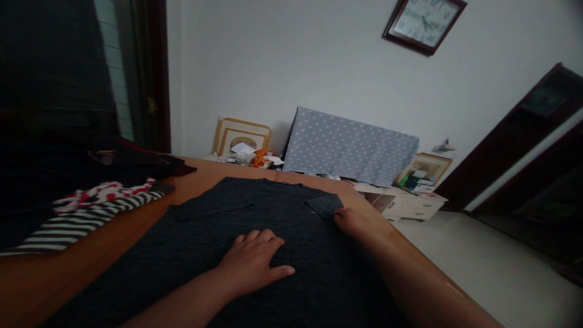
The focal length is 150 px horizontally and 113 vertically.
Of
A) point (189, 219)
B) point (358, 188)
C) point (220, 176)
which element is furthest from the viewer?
point (358, 188)

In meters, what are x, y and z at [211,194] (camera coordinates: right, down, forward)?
(-0.268, 0.136, 0.514)

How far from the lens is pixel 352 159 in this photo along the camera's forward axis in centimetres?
148.5

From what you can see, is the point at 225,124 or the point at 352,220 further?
the point at 225,124

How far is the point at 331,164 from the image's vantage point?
149.7 cm

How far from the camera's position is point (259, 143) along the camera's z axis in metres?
1.51

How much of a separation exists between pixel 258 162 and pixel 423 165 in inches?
84.14

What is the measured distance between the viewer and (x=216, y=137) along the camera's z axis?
152.2 centimetres

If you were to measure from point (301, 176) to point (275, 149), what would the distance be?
73.2cm

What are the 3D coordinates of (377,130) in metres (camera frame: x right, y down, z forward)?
(0.797, -0.408, 1.370)

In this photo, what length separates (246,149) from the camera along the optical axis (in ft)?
4.73

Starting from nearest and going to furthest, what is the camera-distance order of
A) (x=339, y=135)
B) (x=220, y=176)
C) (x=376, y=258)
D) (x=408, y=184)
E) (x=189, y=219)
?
1. (x=376, y=258)
2. (x=189, y=219)
3. (x=220, y=176)
4. (x=339, y=135)
5. (x=408, y=184)

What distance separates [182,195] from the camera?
47.9 centimetres

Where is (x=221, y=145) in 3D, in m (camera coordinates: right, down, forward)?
(-0.693, -0.241, 1.519)

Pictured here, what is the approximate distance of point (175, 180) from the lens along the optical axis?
0.56 metres

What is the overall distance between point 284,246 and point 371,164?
149.1cm

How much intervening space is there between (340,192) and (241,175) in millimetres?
487

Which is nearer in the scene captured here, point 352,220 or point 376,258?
point 376,258

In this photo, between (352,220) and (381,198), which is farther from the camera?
(381,198)

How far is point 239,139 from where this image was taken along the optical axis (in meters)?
1.52

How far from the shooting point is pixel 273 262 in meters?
0.31

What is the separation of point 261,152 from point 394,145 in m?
1.30

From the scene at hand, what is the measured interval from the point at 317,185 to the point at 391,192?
134.8cm
